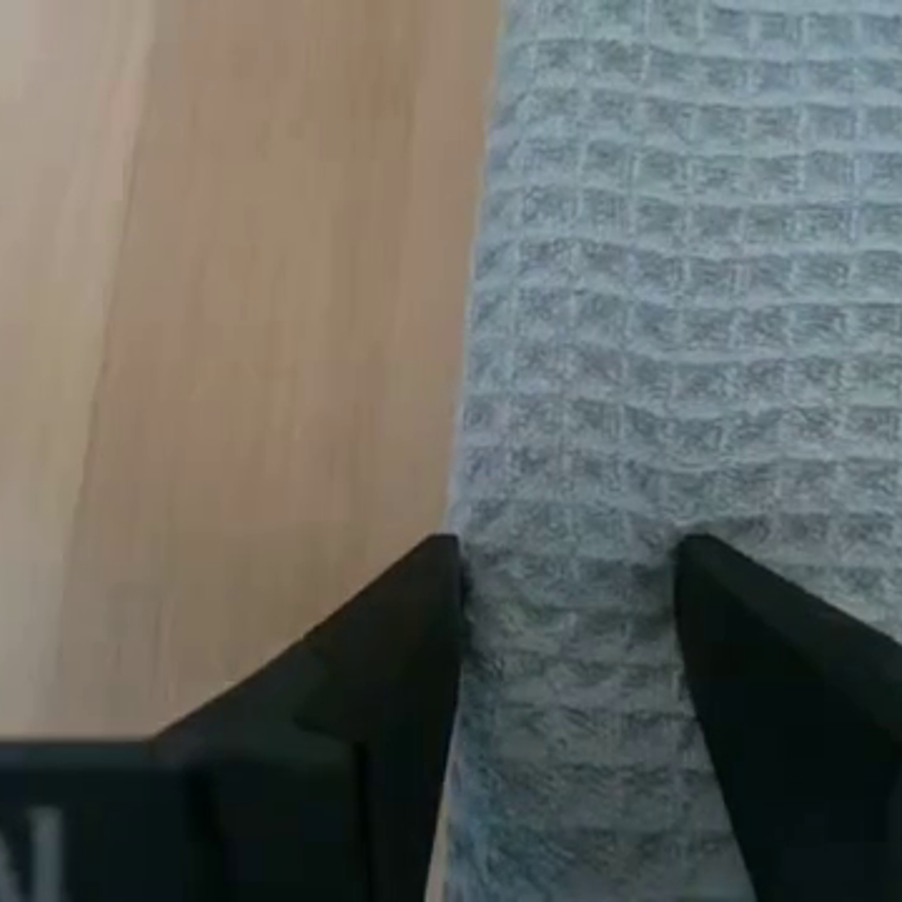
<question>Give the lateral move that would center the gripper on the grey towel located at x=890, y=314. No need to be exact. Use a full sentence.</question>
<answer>Relative to the jaws, the side-to-side position of the grey towel located at x=890, y=314 is 0.04 m right.</answer>
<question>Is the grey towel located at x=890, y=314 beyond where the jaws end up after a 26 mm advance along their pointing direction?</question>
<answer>No</answer>
